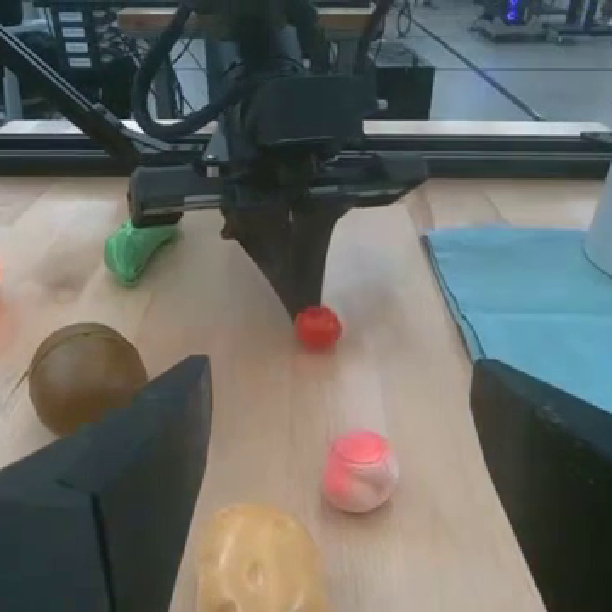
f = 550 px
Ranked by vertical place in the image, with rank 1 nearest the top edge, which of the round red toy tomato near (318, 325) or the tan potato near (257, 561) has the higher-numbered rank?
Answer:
The tan potato.
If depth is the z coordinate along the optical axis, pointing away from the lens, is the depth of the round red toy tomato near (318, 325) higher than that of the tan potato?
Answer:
Yes.
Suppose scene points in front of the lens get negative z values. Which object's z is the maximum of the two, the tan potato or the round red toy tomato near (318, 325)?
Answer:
The tan potato.
